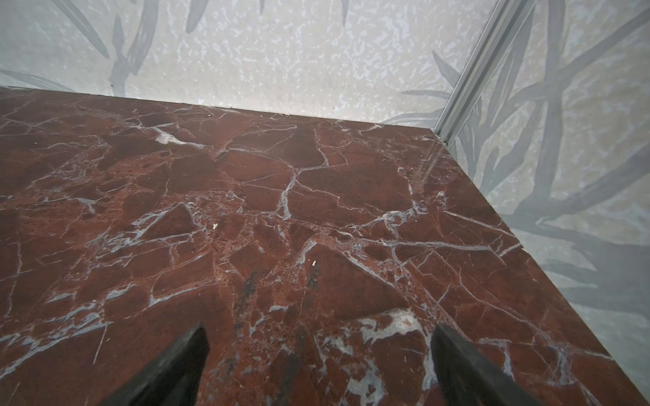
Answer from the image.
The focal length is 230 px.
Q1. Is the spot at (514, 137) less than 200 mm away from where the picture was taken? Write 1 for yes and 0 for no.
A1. 0

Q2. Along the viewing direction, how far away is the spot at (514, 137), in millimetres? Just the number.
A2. 346

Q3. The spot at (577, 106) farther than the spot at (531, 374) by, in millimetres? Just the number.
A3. 101

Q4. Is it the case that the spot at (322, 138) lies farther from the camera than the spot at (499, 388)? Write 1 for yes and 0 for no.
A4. 1

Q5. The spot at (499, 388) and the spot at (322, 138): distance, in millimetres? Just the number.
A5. 332

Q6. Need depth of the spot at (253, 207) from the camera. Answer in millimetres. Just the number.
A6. 246

